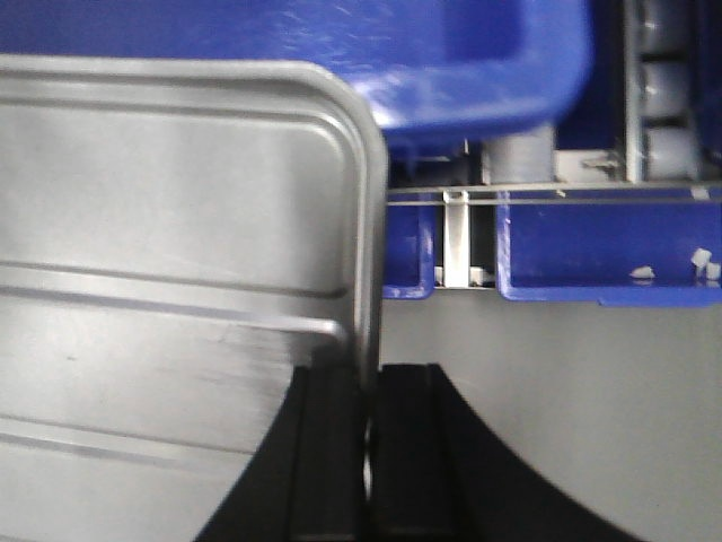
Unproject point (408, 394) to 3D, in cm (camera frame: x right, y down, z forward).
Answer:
(0.9, 2.5, 10.0)

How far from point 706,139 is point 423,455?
259mm

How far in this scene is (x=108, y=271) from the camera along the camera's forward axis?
14.3 cm

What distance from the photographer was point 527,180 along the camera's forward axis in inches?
10.11

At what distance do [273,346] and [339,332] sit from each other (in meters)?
0.019

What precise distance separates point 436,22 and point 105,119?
202 mm

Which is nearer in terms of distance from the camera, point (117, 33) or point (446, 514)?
point (446, 514)

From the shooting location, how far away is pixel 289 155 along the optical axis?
129 mm

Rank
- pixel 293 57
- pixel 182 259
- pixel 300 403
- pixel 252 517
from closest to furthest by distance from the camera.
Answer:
pixel 252 517
pixel 300 403
pixel 182 259
pixel 293 57

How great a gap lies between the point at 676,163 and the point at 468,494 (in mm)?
262

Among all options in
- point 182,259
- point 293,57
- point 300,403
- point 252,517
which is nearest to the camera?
point 252,517

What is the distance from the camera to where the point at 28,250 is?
14.6 cm

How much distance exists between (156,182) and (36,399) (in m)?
0.073

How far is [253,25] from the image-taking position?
0.294m

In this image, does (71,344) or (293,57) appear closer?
(71,344)

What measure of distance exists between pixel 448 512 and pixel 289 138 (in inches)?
3.40

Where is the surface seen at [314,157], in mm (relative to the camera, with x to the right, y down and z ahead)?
(-11, -22, 128)

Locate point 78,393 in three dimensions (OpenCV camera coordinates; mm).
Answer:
(-77, 38, 153)

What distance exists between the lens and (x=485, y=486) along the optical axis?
0.239 feet

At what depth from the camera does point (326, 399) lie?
0.325 ft

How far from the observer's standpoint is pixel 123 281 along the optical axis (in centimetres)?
14.2

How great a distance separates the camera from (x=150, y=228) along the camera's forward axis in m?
0.139

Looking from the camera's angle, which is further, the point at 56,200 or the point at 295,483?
the point at 56,200
